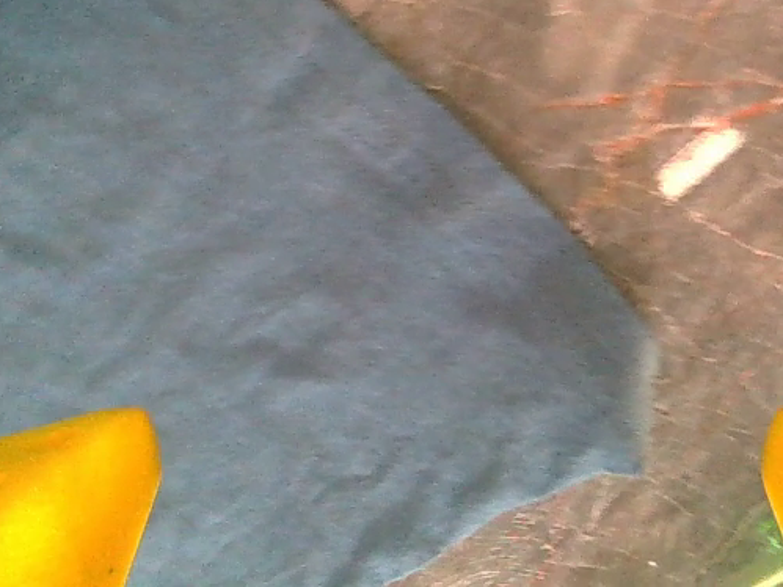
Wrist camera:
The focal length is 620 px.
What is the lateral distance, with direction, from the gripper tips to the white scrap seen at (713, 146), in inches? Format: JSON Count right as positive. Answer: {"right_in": 2.4}
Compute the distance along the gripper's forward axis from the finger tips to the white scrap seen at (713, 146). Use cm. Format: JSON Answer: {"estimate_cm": 6.7}
